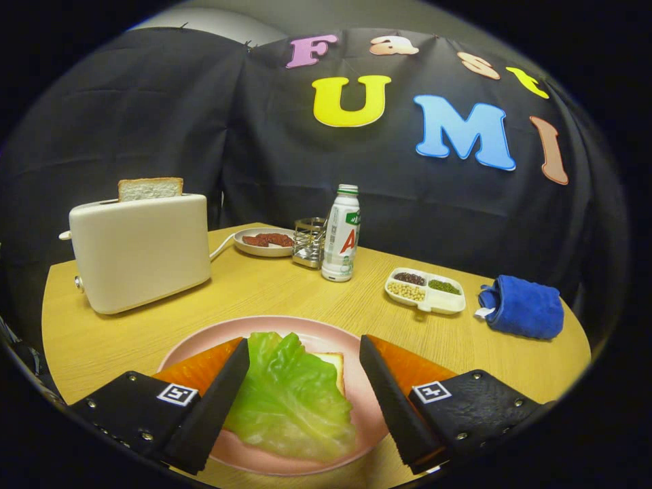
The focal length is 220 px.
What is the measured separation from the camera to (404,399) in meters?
0.067

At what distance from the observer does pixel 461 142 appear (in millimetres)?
557

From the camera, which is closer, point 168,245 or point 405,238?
point 168,245

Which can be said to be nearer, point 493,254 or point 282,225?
point 493,254

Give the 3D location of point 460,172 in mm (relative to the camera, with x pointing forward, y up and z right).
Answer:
(588, 267, 439)

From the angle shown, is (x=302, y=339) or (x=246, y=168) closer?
(x=302, y=339)

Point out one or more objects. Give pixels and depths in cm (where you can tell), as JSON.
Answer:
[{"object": "white bottle", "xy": [341, 234], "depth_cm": 40.3}, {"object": "round wooden table", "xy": [477, 353], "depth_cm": 21.5}, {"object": "pink plate", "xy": [301, 327], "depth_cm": 23.3}, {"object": "blue cloth", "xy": [522, 307]}, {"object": "cream toaster", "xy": [141, 252], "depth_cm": 22.3}, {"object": "metal holder", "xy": [310, 242], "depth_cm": 47.6}]

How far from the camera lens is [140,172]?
60.0cm

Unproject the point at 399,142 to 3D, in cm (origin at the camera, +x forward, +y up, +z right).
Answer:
(64.6, 39.0, 25.1)

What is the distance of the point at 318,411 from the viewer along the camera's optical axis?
4.20 inches

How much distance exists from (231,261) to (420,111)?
2.633 ft

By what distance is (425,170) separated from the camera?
24.95 inches

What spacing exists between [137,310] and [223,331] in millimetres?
182

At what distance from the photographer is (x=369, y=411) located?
136 millimetres

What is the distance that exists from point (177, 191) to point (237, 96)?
993mm

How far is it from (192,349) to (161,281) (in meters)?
0.160

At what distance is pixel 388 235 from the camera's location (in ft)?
2.371

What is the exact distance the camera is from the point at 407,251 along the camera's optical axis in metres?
0.709
